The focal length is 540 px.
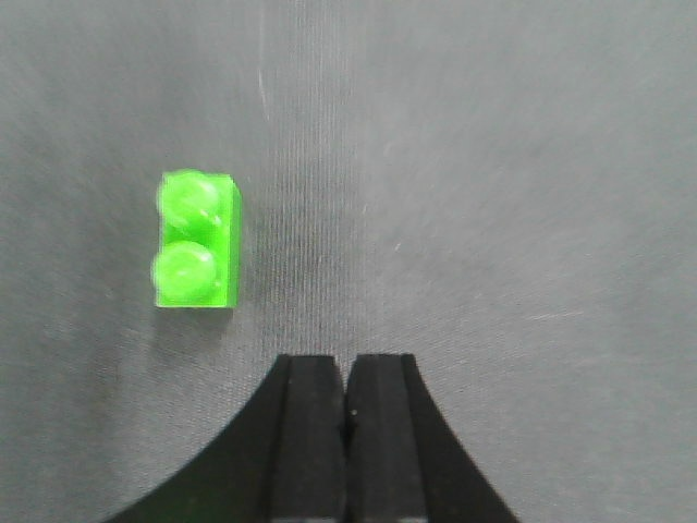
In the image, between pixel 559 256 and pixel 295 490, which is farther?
pixel 559 256

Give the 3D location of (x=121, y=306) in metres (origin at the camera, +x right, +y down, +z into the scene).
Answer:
(-0.111, 0.036, 0.280)

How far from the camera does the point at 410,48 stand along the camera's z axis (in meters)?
0.306

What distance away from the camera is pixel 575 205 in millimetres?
295

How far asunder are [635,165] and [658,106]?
38 mm

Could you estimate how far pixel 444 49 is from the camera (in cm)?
30.7

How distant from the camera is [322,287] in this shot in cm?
28.5

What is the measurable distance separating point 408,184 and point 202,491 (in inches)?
9.43

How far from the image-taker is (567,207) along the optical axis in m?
0.295

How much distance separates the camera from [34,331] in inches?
10.88

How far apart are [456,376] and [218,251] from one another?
0.138 metres

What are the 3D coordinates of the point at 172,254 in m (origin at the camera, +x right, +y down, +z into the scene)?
(-0.072, 0.008, 0.238)

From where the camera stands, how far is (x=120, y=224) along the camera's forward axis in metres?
0.288

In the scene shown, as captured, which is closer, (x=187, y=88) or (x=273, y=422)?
(x=273, y=422)

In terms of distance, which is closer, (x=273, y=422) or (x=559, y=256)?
(x=273, y=422)

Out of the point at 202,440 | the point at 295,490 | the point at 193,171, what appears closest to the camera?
the point at 295,490

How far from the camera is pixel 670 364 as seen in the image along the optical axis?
0.284m

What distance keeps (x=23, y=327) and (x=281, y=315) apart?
131 mm

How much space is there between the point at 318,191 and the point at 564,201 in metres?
0.134

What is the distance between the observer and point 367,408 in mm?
90

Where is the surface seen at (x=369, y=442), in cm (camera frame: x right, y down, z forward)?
(0.5, 3.1, 8.2)

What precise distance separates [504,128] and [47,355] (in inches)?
10.59

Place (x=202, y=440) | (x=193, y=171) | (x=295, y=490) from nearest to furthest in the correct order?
(x=295, y=490), (x=202, y=440), (x=193, y=171)
